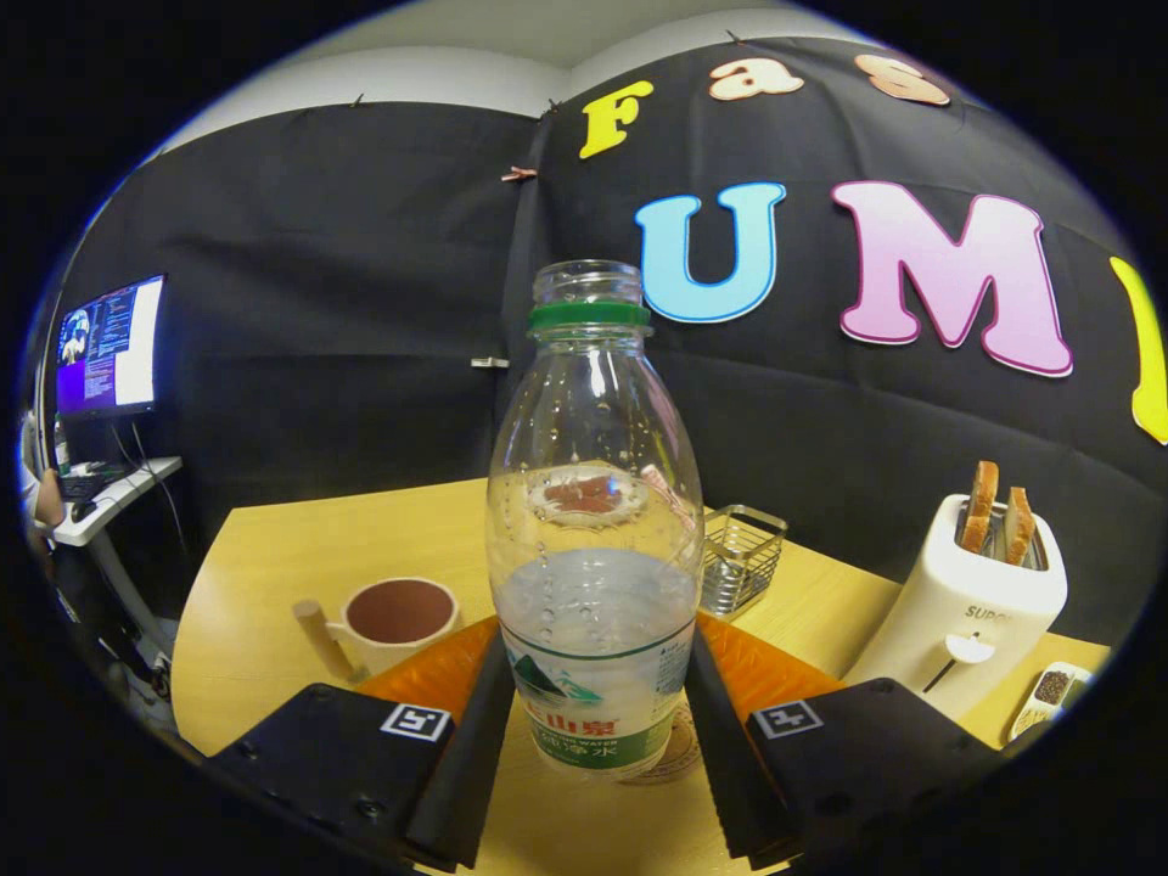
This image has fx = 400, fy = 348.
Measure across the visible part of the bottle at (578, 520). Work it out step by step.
True size ≈ 5.7 cm
Edges: (487, 520), (703, 520)
Size in pixels = 703 − 487 = 216 px
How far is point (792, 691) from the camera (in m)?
0.082
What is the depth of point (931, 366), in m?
0.353
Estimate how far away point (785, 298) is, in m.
0.495
